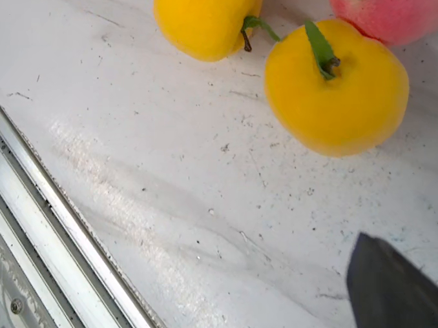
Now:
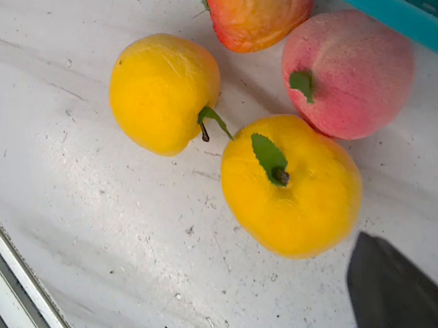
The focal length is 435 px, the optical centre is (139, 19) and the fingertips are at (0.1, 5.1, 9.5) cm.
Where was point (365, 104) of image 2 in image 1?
out of view
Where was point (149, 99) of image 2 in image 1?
out of view
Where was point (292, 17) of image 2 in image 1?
out of view
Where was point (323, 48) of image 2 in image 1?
out of view
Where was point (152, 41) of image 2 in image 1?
out of view
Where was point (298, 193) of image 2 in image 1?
[347, 83]
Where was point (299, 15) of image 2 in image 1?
out of view
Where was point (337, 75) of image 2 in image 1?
out of view
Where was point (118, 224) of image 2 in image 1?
[152, 143]
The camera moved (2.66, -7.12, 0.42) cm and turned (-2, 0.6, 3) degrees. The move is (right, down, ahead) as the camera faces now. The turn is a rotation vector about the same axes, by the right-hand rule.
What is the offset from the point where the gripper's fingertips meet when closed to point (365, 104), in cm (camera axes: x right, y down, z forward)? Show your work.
Same point in image 1: out of view, so can't triangulate
Estimated depth ≈ 23.8 cm
Right of the camera ≈ 12.4 cm
Down from the camera ≈ 4.3 cm
Offset = (right, down, depth) - fingertips = (12.4, 4.3, 23.8) - (0.1, 5.1, 9.5) = (12.3, -0.8, 14.3) cm
Would closing now pinch that exact spot? no
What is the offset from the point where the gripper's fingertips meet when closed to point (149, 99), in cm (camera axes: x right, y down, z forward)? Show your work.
Same point in image 1: out of view, so can't triangulate
Estimated depth ≈ 27.2 cm
Right of the camera ≈ 0.6 cm
Down from the camera ≈ 4.7 cm
Offset = (right, down, depth) - fingertips = (0.6, 4.7, 27.2) - (0.1, 5.1, 9.5) = (0.5, -0.4, 17.7) cm
Would closing now pinch that exact spot? no
